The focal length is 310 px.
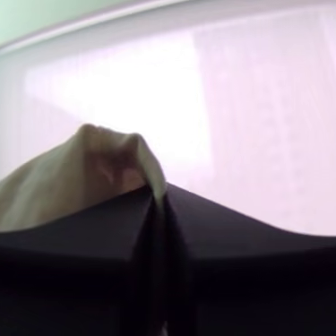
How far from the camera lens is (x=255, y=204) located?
782 millimetres

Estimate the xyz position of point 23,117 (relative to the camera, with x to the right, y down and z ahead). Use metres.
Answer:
(-0.477, -0.155, 0.931)

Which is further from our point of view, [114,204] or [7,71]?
[7,71]

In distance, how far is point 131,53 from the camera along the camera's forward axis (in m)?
0.85

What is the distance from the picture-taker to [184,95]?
81.6 cm

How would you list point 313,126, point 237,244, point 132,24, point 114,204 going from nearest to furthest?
point 237,244, point 114,204, point 313,126, point 132,24

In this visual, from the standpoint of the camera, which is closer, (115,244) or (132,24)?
(115,244)

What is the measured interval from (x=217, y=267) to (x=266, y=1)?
91.3cm

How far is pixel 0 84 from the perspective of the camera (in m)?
0.96

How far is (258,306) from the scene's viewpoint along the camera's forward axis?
41 mm

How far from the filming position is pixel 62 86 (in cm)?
89.8

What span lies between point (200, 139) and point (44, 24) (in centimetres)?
70.7

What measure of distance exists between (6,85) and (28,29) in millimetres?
235

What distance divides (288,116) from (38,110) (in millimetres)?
756

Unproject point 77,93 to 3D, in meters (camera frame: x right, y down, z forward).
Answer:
(-0.275, -0.220, 0.886)

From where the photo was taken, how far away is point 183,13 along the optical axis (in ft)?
2.67

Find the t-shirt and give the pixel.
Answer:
(25, 184)

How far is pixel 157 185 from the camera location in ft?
0.33
